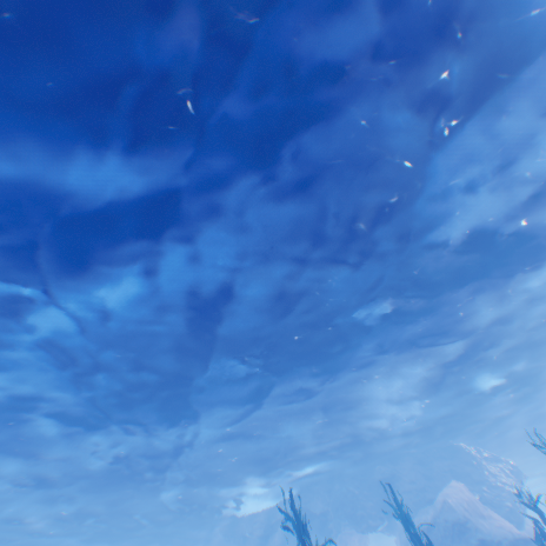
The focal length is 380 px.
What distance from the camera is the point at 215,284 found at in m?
9.63

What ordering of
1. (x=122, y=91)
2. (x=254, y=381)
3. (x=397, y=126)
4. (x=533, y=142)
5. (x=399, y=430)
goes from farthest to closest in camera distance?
1. (x=399, y=430)
2. (x=254, y=381)
3. (x=533, y=142)
4. (x=397, y=126)
5. (x=122, y=91)

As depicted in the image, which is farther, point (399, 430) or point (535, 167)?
point (399, 430)

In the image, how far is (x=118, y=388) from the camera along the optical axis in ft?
37.6

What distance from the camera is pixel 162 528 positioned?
19839 millimetres

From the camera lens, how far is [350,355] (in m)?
12.8

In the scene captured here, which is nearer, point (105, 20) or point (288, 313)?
point (105, 20)

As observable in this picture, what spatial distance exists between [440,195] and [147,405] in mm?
10827

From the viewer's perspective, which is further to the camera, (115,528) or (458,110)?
(115,528)

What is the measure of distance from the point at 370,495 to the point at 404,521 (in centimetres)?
1134

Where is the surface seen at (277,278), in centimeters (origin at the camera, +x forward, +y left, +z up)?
(992, -12, -18)

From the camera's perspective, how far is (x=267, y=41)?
6.60 metres

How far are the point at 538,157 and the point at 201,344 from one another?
32.5ft

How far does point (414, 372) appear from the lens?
1447cm

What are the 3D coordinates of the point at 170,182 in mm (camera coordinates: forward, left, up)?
(7757, 2050, 1762)

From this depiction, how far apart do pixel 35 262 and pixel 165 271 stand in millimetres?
2665

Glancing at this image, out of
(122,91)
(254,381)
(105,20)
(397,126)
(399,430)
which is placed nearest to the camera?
(105,20)

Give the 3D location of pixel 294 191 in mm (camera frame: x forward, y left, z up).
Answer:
(8420, -487, 1753)

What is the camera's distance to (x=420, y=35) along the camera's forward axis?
6996 millimetres

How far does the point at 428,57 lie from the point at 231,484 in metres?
18.5

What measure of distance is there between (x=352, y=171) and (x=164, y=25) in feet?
14.3

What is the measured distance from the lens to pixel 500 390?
1711 cm

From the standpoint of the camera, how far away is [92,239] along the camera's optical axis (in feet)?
26.9
